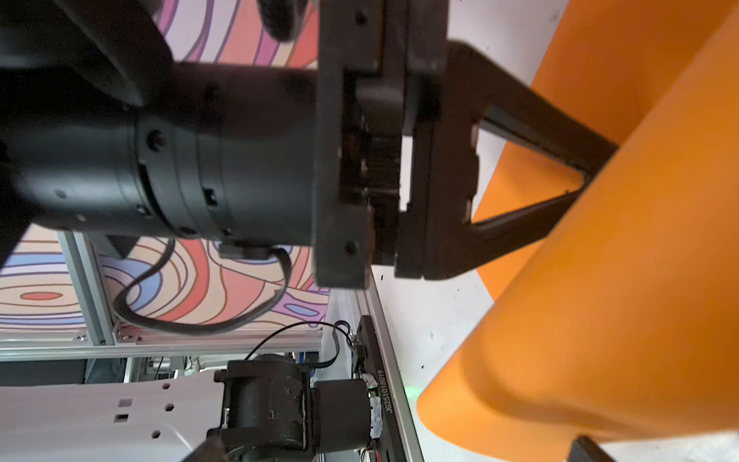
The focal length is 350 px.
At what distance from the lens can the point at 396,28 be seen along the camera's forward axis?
84 mm

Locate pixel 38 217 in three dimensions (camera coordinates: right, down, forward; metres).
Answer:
(-0.112, -0.003, 0.132)

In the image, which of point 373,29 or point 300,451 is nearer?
point 373,29

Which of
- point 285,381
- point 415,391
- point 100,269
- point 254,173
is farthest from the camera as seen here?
point 100,269

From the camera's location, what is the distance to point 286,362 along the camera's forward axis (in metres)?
0.340

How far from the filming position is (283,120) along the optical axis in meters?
0.111

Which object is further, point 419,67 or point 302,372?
point 302,372

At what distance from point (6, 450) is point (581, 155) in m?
0.378

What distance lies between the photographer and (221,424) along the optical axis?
29.2 centimetres

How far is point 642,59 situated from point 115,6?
16.3 centimetres

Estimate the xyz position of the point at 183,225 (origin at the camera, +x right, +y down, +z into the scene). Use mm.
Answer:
(-61, -1, 124)

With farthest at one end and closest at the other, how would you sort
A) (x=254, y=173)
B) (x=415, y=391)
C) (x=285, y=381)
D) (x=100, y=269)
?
(x=100, y=269)
(x=285, y=381)
(x=415, y=391)
(x=254, y=173)

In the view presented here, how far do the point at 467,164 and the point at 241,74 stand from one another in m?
0.076

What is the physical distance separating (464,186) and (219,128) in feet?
0.247

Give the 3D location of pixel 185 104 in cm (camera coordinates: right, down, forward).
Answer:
(-5.5, -3.5, 11.5)

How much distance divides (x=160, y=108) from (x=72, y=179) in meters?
0.036

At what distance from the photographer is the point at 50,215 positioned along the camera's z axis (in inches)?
5.14

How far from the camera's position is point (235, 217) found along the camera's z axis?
11.9 centimetres

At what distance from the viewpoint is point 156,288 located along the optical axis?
612 mm

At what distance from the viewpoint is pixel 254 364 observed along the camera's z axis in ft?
1.085

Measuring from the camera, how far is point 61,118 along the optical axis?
117 mm

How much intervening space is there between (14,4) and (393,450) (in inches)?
12.53

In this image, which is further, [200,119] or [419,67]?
[200,119]
